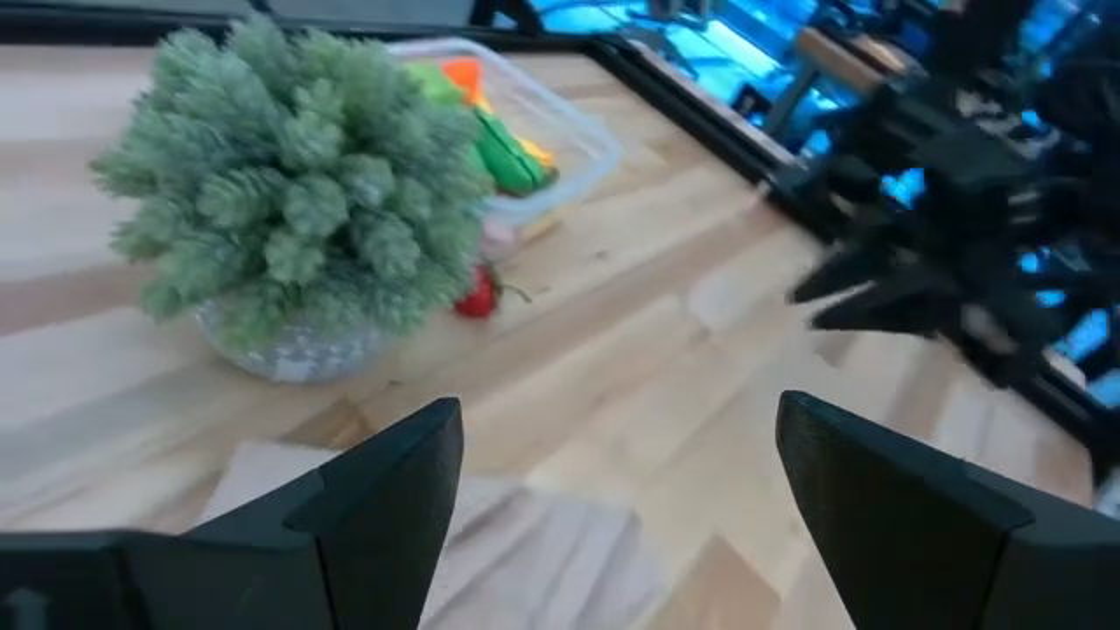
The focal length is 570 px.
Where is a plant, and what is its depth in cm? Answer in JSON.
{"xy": [301, 174], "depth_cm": 19.9}
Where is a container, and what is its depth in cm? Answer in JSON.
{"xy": [566, 121], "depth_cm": 44.8}
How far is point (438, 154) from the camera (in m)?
0.236
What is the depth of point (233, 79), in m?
0.180
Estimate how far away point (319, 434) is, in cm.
25.7
